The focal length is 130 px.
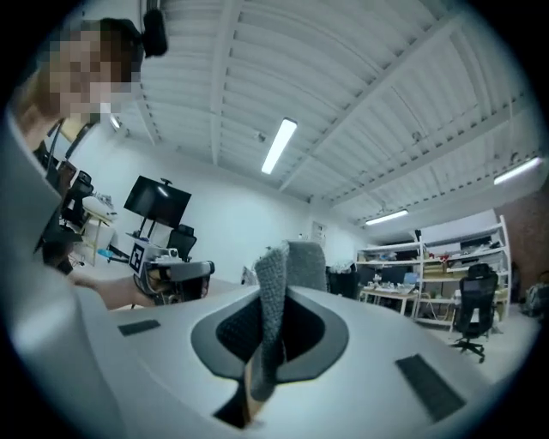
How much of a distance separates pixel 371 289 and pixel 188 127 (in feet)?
16.390

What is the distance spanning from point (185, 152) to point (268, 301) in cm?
368.4

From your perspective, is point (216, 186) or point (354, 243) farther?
point (354, 243)

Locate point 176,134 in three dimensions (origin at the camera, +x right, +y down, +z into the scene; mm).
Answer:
(-2119, -1839, 2108)

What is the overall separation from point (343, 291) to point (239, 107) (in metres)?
3.222

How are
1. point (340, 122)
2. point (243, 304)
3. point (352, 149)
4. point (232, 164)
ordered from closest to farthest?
point (243, 304) → point (340, 122) → point (352, 149) → point (232, 164)

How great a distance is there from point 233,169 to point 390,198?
13.184 feet

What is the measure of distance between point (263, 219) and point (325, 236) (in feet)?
5.455

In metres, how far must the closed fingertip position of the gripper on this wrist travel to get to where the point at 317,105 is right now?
2.128

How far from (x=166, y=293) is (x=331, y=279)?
2.224 m

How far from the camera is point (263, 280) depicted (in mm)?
87

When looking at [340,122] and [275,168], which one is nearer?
[340,122]

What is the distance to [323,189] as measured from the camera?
3.034m

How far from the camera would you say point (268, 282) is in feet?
0.280

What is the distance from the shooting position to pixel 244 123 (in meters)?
1.855

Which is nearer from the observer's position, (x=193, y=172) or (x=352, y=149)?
(x=352, y=149)

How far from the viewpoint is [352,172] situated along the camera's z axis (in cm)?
231.7

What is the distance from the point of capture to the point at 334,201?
3362mm

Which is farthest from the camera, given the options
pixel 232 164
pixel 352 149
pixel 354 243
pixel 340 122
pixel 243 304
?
pixel 354 243

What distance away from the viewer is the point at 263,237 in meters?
2.779

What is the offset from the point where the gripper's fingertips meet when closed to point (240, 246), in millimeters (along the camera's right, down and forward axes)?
(-675, 516, 2459)

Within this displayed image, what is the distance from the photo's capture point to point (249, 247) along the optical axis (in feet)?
8.597

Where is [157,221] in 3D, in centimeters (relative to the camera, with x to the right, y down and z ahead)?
(-200.6, 5.0, 178.2)

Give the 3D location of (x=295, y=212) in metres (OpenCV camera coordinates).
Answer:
(0.538, -0.163, 3.190)

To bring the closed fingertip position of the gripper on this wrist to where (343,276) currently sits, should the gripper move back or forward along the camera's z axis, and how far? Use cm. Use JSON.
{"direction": "forward", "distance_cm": 159.9}

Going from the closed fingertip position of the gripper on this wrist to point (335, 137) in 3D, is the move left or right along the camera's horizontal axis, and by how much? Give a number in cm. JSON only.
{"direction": "right", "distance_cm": 98.9}

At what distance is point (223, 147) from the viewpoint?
2.403 meters
